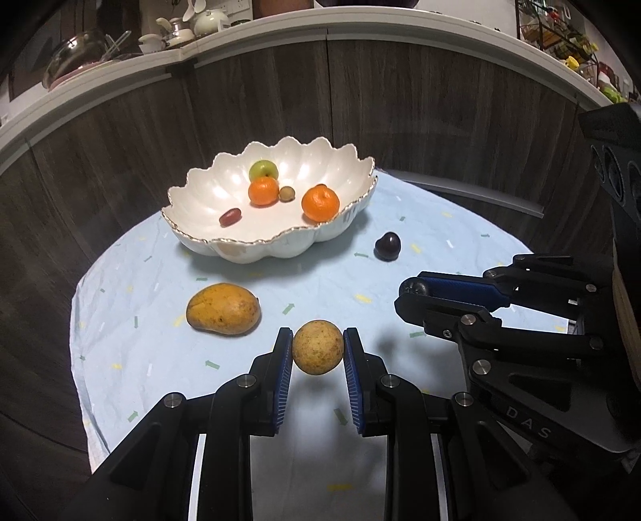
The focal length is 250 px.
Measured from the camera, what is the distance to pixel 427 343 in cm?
19.0

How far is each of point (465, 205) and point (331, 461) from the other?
1.966 feet

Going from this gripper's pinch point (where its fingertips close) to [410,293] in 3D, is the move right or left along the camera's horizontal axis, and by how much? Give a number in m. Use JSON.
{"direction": "right", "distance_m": 0.051}

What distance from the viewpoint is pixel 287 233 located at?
0.199m

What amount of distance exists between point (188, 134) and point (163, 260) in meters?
0.448

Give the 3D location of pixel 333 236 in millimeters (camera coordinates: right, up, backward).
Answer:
(17, 37, -255)

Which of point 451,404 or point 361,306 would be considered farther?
point 361,306

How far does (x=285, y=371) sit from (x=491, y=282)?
0.109m

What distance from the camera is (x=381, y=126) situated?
0.447 meters

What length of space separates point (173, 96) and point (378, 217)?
586 millimetres

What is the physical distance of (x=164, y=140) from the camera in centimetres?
45.2

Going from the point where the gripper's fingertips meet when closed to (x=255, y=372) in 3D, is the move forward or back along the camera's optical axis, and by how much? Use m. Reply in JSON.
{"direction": "back", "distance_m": 0.044}

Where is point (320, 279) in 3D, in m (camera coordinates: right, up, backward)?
(0.004, -0.007, -0.253)

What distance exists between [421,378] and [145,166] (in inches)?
24.77

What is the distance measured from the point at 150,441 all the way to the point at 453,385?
20.0 centimetres

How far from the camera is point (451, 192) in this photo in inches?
19.77

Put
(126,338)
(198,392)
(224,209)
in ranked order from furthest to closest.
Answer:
(224,209)
(126,338)
(198,392)

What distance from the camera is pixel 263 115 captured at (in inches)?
19.22

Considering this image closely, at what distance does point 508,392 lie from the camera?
0.053 m

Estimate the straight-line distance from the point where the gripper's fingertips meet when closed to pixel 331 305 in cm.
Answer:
10.0

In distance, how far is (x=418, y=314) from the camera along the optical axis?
12.1 centimetres

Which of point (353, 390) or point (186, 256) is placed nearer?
point (353, 390)

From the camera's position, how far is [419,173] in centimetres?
50.4

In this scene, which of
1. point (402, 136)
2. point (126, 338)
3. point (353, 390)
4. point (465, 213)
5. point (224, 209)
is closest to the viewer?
point (353, 390)

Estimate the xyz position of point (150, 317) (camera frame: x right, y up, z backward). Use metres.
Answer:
(-0.186, -0.051, -0.225)

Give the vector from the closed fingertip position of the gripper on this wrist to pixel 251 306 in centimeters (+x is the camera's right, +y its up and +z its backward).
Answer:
(-5.6, 0.5, -7.4)
